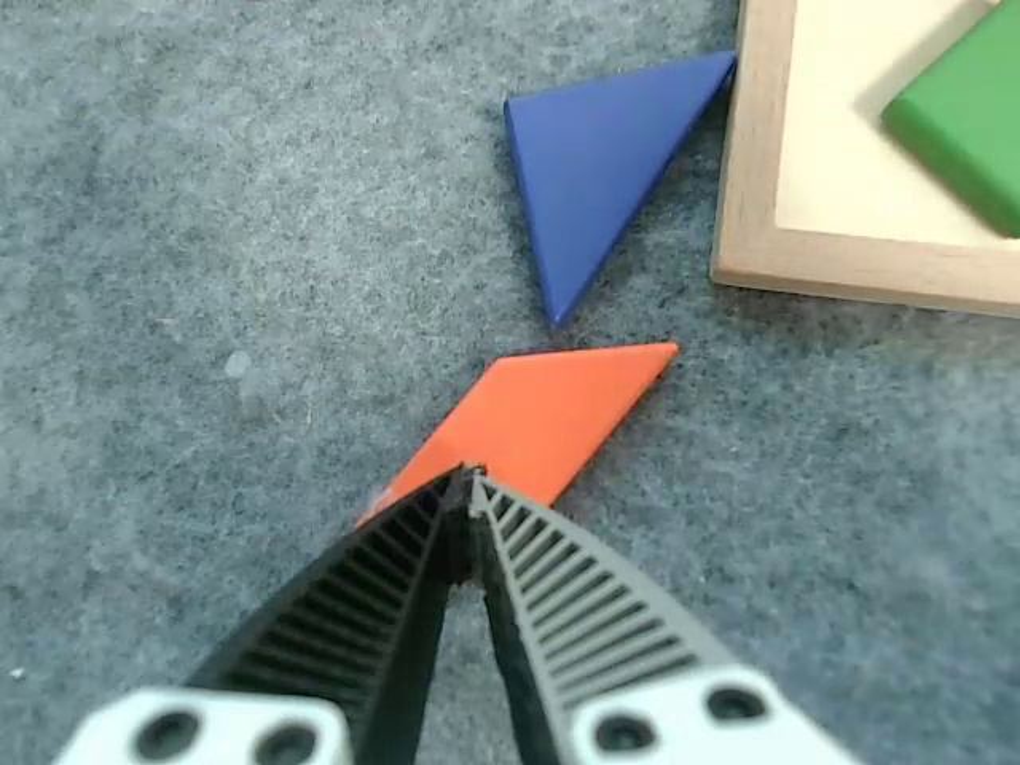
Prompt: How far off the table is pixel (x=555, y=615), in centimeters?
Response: It's 4.8cm up.

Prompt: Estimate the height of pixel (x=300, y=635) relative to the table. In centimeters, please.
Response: Its height is 5.2cm.

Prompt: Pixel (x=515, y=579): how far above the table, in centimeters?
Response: It's 4.1cm up.

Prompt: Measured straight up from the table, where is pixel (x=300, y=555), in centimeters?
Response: Its height is 0.0cm.

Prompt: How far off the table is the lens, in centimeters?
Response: It's 14.0cm up.

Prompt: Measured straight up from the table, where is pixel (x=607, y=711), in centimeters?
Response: Its height is 6.3cm.

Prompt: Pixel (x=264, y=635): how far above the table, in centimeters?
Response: It's 5.4cm up.

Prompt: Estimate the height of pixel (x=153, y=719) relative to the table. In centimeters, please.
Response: Its height is 6.8cm.

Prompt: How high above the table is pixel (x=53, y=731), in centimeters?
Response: It's 0.0cm up.

